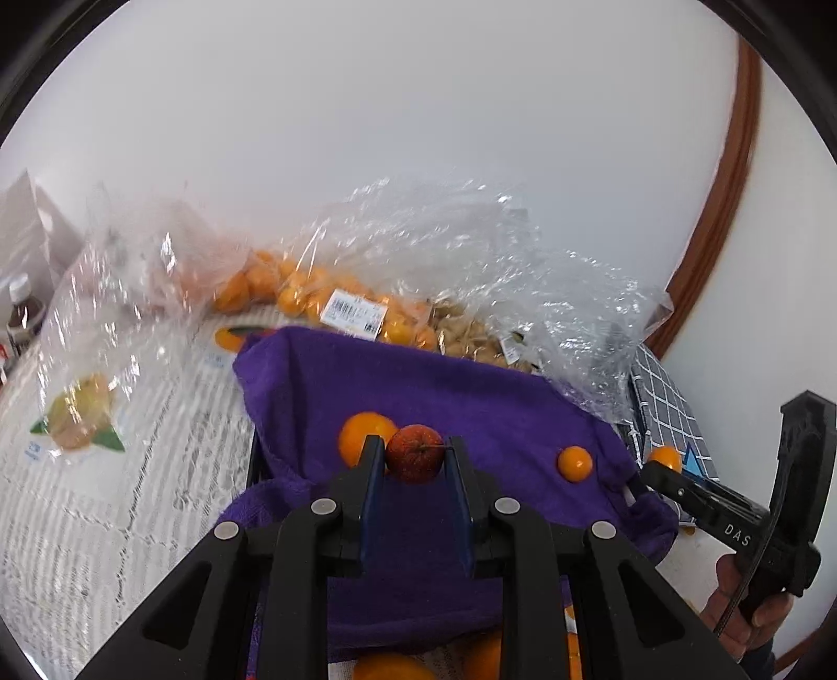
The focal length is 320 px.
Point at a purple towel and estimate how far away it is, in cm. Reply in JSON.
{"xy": [303, 381], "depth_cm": 22.5}
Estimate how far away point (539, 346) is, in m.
0.335
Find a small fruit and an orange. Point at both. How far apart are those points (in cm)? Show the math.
Small fruit: at (417, 447), depth ≈ 11.4 cm
Orange: at (364, 423), depth ≈ 19.1 cm
Difference across the image ≈ 3.1 cm
Depth difference = 19.1 - 11.4 = 7.7 cm
Distance = √(difference across the image² + depth difference²) = √(3.1² + 7.7²) = 8.3 cm
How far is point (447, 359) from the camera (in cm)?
28.1
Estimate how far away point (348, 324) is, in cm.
30.1
